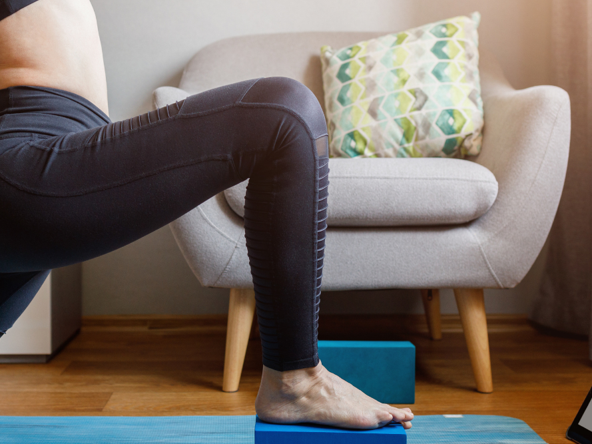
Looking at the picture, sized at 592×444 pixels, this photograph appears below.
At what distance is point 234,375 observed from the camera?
4.57 ft

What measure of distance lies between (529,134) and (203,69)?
943mm

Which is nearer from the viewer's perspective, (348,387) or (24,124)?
(24,124)

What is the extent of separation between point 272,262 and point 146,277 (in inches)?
53.0

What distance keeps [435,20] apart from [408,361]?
1.34 meters

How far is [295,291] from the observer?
806mm

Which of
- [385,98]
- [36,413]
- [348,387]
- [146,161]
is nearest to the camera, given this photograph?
[146,161]

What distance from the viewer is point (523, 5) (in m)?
2.17

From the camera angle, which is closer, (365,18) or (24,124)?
(24,124)

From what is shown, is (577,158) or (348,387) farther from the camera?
(577,158)

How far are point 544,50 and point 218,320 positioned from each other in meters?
1.42

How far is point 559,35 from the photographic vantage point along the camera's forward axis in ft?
6.53

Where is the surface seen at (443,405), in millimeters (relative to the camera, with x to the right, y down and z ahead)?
(294, 370, 1322)

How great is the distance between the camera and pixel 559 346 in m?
1.85

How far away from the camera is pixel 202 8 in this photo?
2066mm

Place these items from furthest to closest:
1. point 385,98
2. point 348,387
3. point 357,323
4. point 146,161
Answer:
point 357,323 → point 385,98 → point 348,387 → point 146,161

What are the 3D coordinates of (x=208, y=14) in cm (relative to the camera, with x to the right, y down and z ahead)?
(-29, -69, 207)

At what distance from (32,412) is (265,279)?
28.3 inches

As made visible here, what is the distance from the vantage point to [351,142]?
1.70 metres

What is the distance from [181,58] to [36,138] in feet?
4.63

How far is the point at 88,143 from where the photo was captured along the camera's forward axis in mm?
728

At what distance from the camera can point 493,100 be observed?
1684mm

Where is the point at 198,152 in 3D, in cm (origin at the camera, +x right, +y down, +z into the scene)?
(-12, -8, 74)
